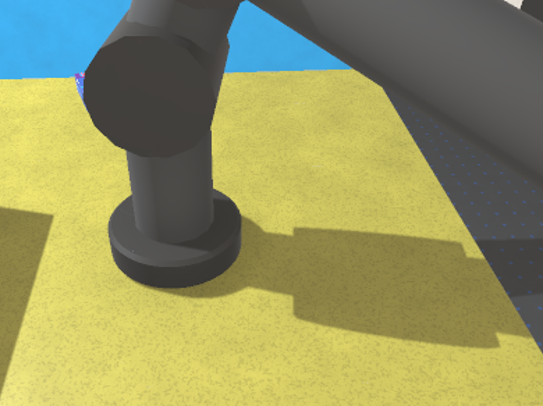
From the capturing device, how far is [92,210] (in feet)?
1.925

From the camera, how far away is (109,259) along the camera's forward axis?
52.7 cm

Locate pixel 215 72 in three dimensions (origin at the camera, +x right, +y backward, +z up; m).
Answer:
(-0.042, -0.403, 0.096)

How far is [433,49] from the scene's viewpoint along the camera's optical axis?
0.315 metres

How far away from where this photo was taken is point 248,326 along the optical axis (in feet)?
1.545

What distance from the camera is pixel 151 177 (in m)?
0.455

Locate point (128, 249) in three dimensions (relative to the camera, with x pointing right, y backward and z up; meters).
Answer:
(-0.130, -0.488, -0.043)

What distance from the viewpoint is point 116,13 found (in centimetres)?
96.0

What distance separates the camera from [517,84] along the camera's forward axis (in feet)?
1.010

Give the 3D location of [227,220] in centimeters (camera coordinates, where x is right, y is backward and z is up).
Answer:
(-4.3, -52.9, -1.7)

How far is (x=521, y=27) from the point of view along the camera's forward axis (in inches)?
12.33

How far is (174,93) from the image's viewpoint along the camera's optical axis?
0.390 metres
